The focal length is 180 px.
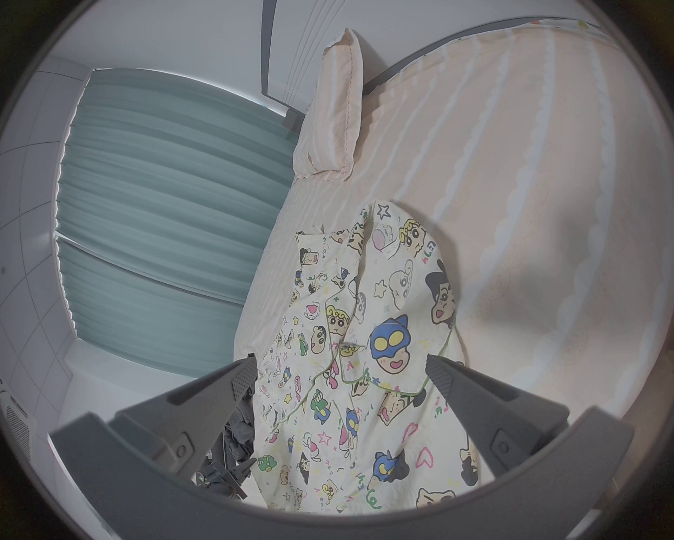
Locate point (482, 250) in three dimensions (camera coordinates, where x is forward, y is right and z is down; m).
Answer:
(0.135, 0.130, -0.018)

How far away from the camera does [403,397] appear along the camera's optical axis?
0.139m

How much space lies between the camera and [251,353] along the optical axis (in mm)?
740

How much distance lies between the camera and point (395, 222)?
0.693 feet

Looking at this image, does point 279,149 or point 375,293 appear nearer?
point 375,293

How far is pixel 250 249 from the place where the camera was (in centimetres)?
154.0

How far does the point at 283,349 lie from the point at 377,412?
322 mm

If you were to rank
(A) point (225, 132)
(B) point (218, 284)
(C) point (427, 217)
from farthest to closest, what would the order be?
(B) point (218, 284), (A) point (225, 132), (C) point (427, 217)

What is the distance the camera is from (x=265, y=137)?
1.211m

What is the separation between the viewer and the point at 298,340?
0.368 meters

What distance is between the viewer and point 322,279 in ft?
1.104

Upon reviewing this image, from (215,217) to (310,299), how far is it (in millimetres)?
1442

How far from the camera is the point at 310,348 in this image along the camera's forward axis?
1.000 feet

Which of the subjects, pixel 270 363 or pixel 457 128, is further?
pixel 270 363

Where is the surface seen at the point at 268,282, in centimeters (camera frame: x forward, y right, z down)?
(81.6, -32.0, 5.7)

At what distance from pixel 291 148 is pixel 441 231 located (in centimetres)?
158.9

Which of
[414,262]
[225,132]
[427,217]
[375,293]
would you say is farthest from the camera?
[225,132]

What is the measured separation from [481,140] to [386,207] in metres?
0.144

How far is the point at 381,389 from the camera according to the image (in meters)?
0.156

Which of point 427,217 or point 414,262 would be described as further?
point 427,217

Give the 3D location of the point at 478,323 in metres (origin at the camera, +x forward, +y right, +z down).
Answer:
(0.122, 0.116, 0.044)

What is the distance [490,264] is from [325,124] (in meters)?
0.488

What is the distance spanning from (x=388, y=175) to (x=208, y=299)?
198.1cm
